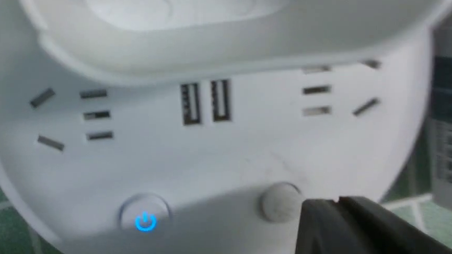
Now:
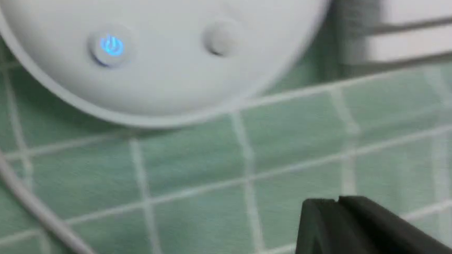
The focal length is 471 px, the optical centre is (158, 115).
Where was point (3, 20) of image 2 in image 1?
[11, 190]
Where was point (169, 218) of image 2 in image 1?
out of view
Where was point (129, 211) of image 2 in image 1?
out of view
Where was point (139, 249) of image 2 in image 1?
out of view
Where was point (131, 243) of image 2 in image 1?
out of view
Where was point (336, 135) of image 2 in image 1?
hidden
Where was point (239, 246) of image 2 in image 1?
out of view
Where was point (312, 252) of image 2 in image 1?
on the gripper
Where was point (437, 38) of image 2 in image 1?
out of view
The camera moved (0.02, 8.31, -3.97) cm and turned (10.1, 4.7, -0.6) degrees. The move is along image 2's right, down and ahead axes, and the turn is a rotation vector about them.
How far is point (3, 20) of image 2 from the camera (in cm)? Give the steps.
Same point in image 1: (11, 190)
Lens distortion: small
Without the rotation = (11, 190) rotated by (-10.1, -4.7, 0.6) degrees = (-42, 280)
Parallax in y = 280 − 20 = 260 px
Pixels from centre = 280 − 115 = 165 px
Depth = (focal length × move down − pixels from centre × move ahead) / parallax = (471 × 8.31 − 165 × (-3.97)) / 260 = (3914.01 − (-655.05)) / 260 = 4569.06 / 260 = 17.6 cm
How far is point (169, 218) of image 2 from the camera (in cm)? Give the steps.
Same point in image 1: out of view, so can't triangulate
Estimated depth ≈ 22.2 cm
